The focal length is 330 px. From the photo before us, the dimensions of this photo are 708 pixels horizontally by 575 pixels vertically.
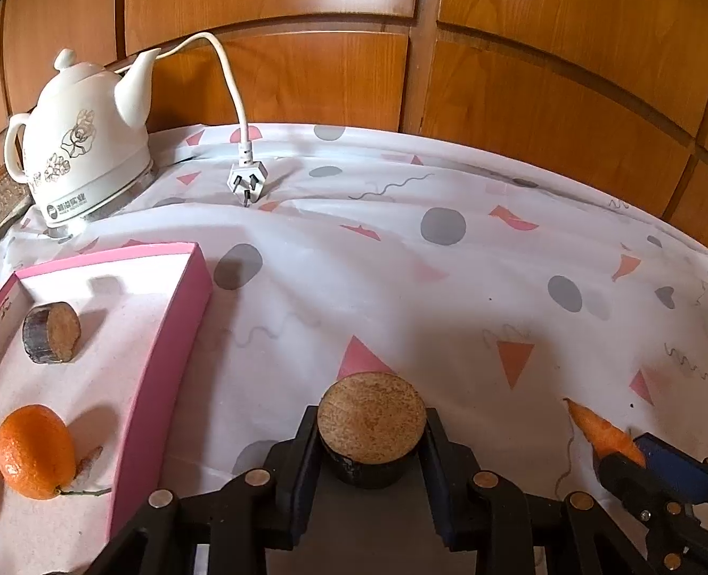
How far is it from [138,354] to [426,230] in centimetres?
19.0

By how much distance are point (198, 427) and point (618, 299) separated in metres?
0.293

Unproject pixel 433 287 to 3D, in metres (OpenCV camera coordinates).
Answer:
(0.046, 0.000, 0.186)

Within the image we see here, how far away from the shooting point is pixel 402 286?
0.182m

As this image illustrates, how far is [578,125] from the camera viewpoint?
0.906 feet

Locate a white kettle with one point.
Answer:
[82,145]

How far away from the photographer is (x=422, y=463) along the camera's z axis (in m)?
0.094

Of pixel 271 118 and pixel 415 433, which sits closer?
pixel 415 433

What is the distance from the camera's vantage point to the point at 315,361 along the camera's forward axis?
142 millimetres

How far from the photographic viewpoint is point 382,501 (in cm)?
9.9

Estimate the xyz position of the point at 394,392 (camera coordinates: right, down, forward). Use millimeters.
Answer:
(13, 35, 104)

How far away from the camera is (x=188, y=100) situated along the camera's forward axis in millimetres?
325

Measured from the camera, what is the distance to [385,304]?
0.170m

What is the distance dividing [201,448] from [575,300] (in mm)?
241

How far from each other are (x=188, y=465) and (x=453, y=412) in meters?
0.112

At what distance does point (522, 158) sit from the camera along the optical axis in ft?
1.057

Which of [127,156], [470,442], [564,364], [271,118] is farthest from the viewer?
[271,118]

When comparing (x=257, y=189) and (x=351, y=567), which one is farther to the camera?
(x=257, y=189)

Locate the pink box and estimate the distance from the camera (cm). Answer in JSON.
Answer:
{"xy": [160, 363], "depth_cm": 10.9}

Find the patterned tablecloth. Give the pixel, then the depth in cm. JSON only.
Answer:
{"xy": [426, 289], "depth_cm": 18.5}
